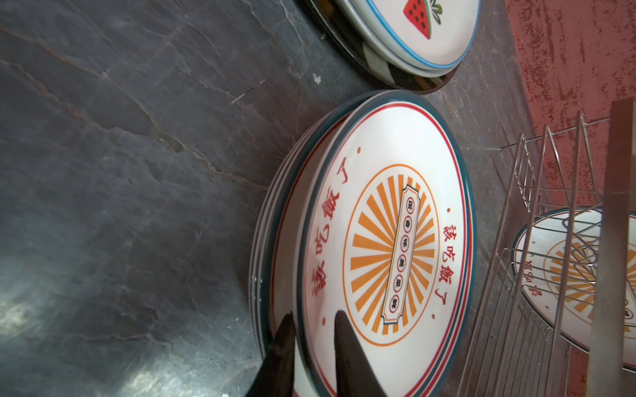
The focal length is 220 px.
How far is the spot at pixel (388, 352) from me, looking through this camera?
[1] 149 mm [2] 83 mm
[1] 149 mm

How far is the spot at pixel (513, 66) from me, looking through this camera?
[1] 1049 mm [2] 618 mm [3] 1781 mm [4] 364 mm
[4] 364 mm

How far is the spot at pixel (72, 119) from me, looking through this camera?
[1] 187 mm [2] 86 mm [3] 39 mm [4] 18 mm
[2] 86 mm

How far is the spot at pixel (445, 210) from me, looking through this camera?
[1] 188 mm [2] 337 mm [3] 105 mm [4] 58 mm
[1] 188 mm

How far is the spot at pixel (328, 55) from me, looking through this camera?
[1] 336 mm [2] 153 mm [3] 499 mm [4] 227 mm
[2] 153 mm

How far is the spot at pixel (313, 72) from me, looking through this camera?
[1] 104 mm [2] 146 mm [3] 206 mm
[2] 146 mm

